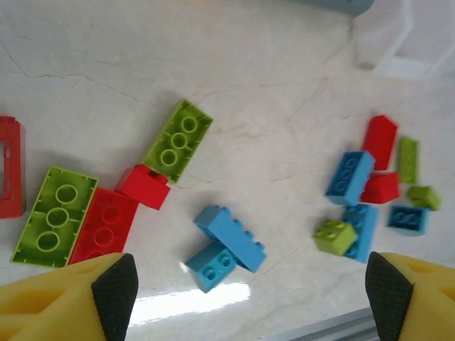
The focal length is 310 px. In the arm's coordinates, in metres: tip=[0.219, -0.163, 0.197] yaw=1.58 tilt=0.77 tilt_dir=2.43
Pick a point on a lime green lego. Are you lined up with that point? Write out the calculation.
Lime green lego: pixel (46, 242)
Spot straight below the gripper: (132, 219)
Offset right in the picture ≈ -0.053 m
Offset up in the picture ≈ -0.013 m
Picture right, in the arm's axes = (cos(yaw), sin(yaw)) = (cos(1.58), sin(1.58)) = (-0.009, 1.000)
Picture up, in the arm's axes = (-sin(yaw), cos(yaw)) = (-1.000, -0.009)
Move = offset right * picture right + offset up * picture up = -0.053 * (-0.009, 1.000) + (-0.013) * (-1.000, -0.009) = (0.013, -0.053) m
New position = tip + move = (0.219, -0.163) + (0.013, -0.053) = (0.232, -0.216) m
Length of the move = sqrt(0.013^2 + (-0.053)^2) = 0.055 m
Lined up (within 0.02 m)? 0.055 >= 0.02, so no
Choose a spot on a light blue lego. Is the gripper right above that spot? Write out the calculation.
Light blue lego: pixel (361, 216)
Spot straight below the gripper: (132, 219)
Offset right in the picture ≈ 0.247 m
Offset up in the picture ≈ -0.013 m
Picture right, in the arm's axes = (cos(yaw), sin(yaw)) = (cos(1.58), sin(1.58)) = (-0.009, 1.000)
Picture up, in the arm's axes = (-sin(yaw), cos(yaw)) = (-1.000, -0.009)
Move = offset right * picture right + offset up * picture up = 0.247 * (-0.009, 1.000) + (-0.013) * (-1.000, -0.009) = (0.011, 0.247) m
New position = tip + move = (0.219, -0.163) + (0.011, 0.247) = (0.230, 0.084) m
Length of the move = sqrt(0.011^2 + 0.247^2) = 0.247 m
Lined up (within 0.02 m)? 0.247 >= 0.02, so no
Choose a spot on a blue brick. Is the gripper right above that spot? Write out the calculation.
Blue brick: pixel (346, 188)
Spot straight below the gripper: (132, 219)
Offset right in the picture ≈ 0.221 m
Offset up in the picture ≈ 0.019 m
Picture right, in the arm's axes = (cos(yaw), sin(yaw)) = (cos(1.58), sin(1.58)) = (-0.009, 1.000)
Picture up, in the arm's axes = (-sin(yaw), cos(yaw)) = (-1.000, -0.009)
Move = offset right * picture right + offset up * picture up = 0.221 * (-0.009, 1.000) + 0.019 * (-1.000, -0.009) = (-0.021, 0.221) m
New position = tip + move = (0.219, -0.163) + (-0.021, 0.221) = (0.198, 0.058) m
Length of the move = sqrt((-0.021)^2 + 0.221^2) = 0.222 m
Lined up (within 0.02 m)? 0.222 >= 0.02, so no
